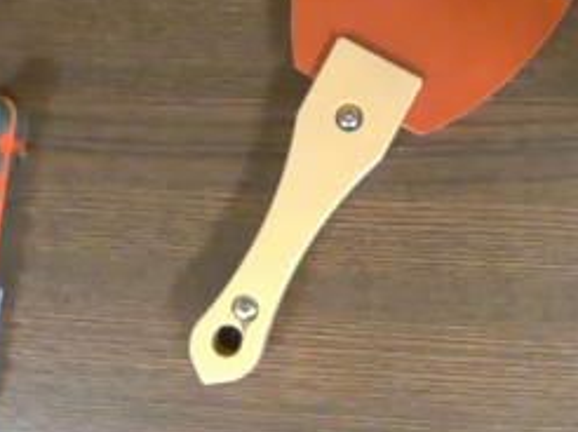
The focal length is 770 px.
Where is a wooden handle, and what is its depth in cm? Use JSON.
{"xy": [363, 92], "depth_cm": 26.8}
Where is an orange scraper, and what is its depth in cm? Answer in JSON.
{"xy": [426, 17], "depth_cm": 27.2}
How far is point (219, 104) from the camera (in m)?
0.285
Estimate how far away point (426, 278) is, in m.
0.278
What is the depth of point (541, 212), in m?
0.278
